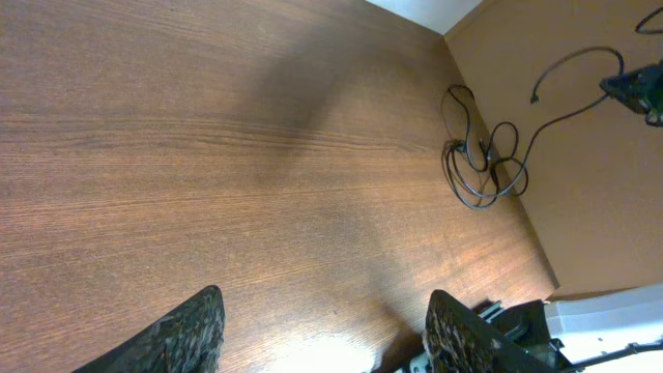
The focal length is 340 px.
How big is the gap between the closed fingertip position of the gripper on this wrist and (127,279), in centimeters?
28.7

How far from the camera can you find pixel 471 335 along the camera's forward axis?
0.228ft

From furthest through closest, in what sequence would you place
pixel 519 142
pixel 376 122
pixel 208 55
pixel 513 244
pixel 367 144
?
pixel 519 142 > pixel 513 244 > pixel 376 122 > pixel 367 144 > pixel 208 55

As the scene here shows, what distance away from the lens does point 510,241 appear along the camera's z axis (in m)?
0.79

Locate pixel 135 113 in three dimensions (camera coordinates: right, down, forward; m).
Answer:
(-0.218, -0.081, 0.370)

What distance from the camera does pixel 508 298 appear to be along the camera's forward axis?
686mm

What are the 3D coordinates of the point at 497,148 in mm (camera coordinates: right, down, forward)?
(477, -110, 966)

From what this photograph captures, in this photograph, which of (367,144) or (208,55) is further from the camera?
(367,144)

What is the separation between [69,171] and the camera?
12.28 inches

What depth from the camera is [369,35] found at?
76.5cm

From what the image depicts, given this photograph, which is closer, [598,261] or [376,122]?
[376,122]

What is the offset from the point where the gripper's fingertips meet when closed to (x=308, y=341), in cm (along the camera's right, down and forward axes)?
(-2.7, 14.5, 29.4)

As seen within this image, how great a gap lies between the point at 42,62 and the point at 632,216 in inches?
41.76

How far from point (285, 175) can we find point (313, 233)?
3.47 inches

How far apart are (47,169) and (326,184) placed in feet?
1.05

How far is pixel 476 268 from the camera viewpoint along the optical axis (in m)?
0.66

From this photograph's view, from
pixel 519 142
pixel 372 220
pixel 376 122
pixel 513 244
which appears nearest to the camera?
pixel 372 220

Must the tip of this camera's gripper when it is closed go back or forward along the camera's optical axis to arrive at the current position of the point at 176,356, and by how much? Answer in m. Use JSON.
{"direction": "back", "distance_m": 0.030}

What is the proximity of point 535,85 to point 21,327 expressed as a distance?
1.07 meters

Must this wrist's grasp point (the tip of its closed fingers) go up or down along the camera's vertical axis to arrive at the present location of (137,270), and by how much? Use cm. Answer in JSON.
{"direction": "down", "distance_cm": 4.5}

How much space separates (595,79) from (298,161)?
0.76 metres

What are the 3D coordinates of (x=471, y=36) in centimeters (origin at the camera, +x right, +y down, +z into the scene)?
(42.3, -45.5, 101.3)

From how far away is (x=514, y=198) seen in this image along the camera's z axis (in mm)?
901

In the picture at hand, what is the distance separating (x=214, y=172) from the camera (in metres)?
0.40

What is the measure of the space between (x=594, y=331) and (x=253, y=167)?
43.0cm

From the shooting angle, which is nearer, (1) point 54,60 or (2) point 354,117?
(1) point 54,60

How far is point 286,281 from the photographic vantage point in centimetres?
40.2
